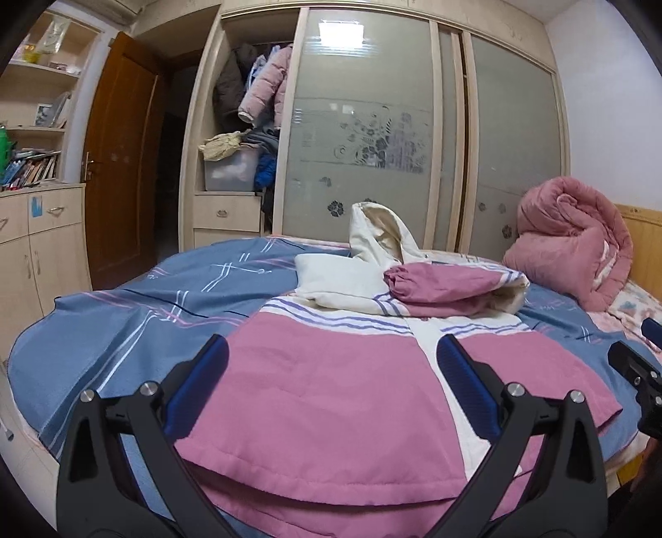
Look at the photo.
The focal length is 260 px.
Of point (297, 83) and the blue checked bedsheet at (124, 314), the camera is farther from point (297, 83).
Seen from the camera, point (459, 167) lies at a depth of 1.18 metres.
Relative to the camera, the pink sleeve at (446, 285) sits at a depth of 0.47 metres.
Depth-wise, of point (365, 250) and the bed stand sliding wardrobe doors at (364, 135), the nearer is point (365, 250).
The estimated depth of point (533, 179) from the camera is 1.13 metres.
